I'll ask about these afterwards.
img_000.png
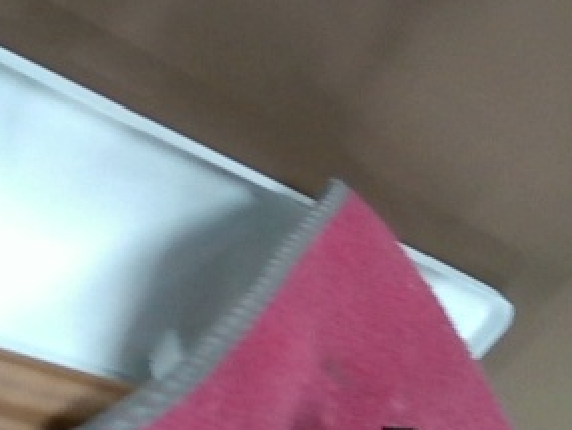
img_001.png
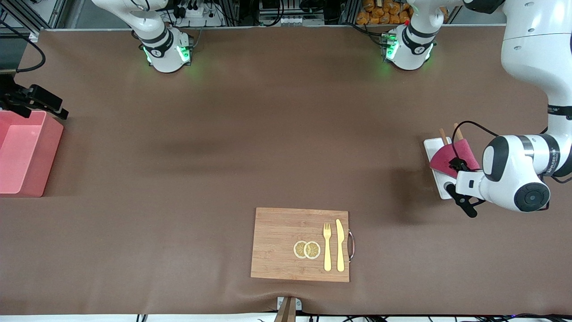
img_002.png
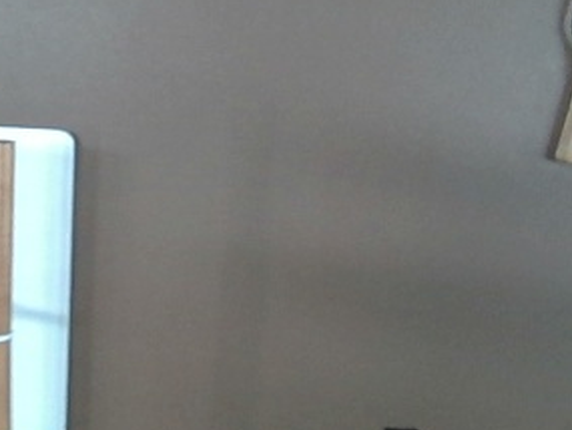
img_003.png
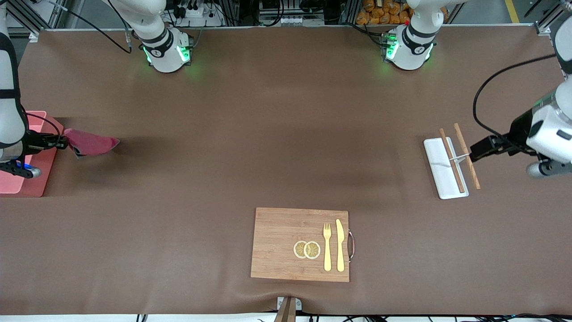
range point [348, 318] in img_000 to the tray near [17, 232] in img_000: 10.9 cm.
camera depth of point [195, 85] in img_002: 54.6 cm.
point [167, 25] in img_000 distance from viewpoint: 21.5 cm.
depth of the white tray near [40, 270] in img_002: 55.3 cm.
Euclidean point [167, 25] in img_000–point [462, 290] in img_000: 15.8 cm.
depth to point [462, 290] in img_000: 30.6 cm.
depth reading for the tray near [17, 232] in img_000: 23.0 cm.
